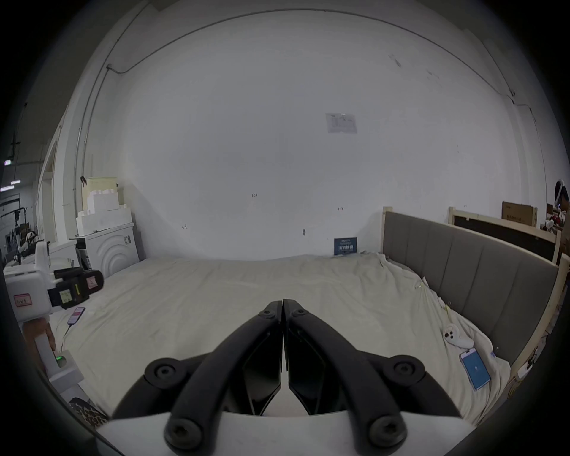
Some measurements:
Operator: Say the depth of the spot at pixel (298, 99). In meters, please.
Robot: 1.017 m.
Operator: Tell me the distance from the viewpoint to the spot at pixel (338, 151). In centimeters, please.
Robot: 108.3 cm.
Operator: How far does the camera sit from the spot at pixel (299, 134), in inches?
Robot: 42.3 in.
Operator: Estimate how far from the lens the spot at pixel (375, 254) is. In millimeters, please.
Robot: 1035 mm.
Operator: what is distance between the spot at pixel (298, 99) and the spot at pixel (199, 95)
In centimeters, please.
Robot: 85.9 cm.
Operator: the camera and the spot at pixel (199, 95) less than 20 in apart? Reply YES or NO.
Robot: NO.
